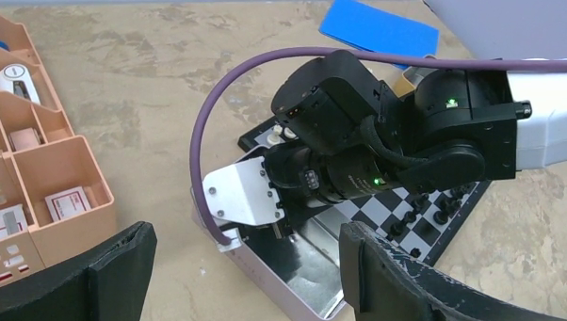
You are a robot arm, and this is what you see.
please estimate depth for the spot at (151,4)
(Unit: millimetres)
672 mm.
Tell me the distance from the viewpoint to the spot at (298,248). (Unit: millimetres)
471 mm.
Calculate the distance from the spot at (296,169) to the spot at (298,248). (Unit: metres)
0.147 m.
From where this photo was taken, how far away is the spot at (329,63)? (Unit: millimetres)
278 mm.
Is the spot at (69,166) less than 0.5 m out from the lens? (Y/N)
Y.
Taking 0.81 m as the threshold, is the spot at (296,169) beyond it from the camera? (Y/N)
N.
